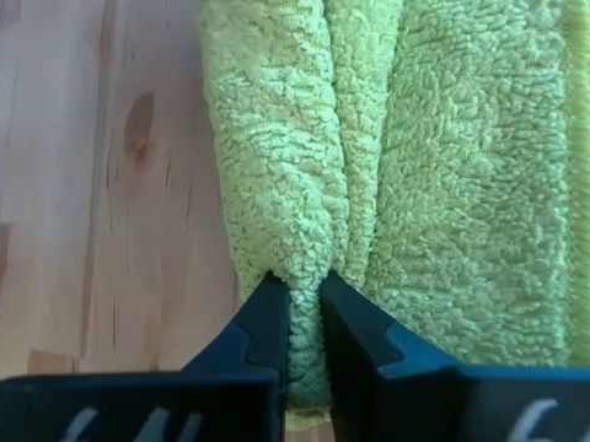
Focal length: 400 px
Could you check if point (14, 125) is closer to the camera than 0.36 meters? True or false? True.
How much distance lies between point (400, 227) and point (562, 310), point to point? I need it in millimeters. 39 millimeters.
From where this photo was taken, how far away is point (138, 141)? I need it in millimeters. 163 millimeters.
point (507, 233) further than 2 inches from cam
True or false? True.
